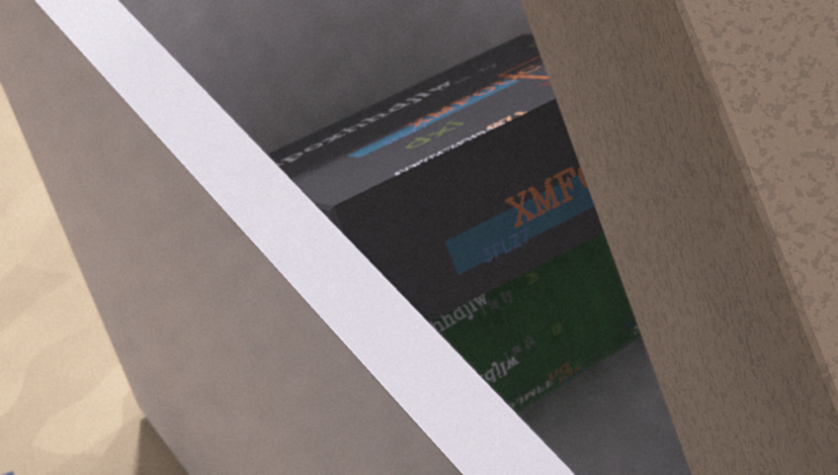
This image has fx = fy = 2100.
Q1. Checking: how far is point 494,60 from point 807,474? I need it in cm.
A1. 21.3 cm

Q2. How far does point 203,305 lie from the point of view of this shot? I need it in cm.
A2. 38.5 cm

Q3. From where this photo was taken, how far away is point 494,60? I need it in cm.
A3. 47.2 cm

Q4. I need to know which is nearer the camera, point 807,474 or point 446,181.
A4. point 807,474

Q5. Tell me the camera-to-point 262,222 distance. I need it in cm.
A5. 32.3 cm

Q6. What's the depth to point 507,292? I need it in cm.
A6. 47.5 cm

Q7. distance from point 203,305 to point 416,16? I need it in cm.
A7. 14.1 cm

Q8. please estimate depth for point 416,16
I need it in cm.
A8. 50.3 cm

